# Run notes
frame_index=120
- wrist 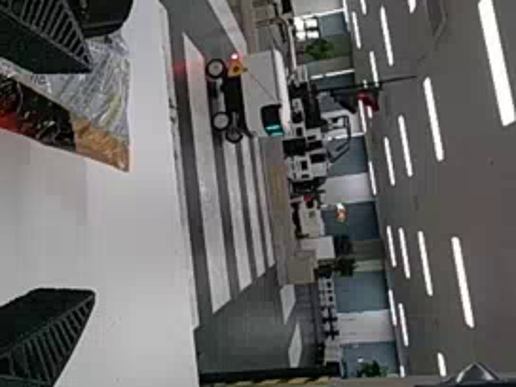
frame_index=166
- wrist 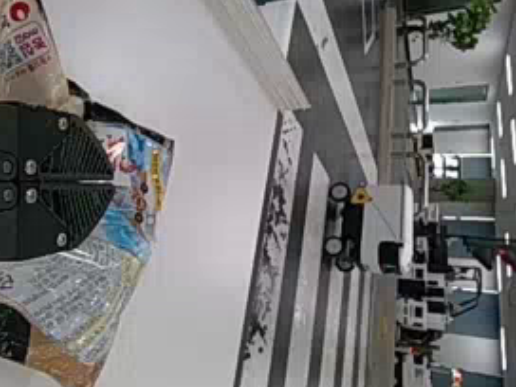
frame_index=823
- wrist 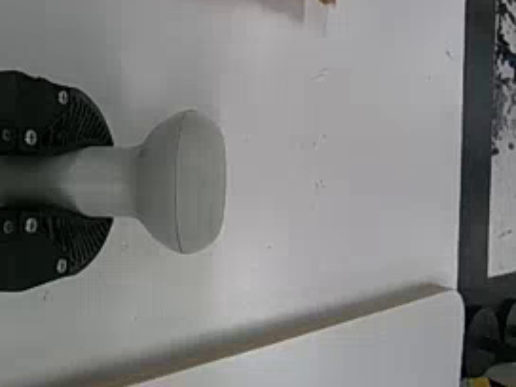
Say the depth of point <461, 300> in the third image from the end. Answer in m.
It's about 6.15 m away.
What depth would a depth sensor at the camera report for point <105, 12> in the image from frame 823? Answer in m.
Depth: 0.23 m.
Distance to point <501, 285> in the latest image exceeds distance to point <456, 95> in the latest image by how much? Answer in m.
Point <501, 285> in the latest image is farther by 1.75 m.
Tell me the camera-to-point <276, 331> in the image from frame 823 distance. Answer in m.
Roughly 0.31 m from the viewpoint.
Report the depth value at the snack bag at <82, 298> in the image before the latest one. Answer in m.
Depth: 0.21 m.
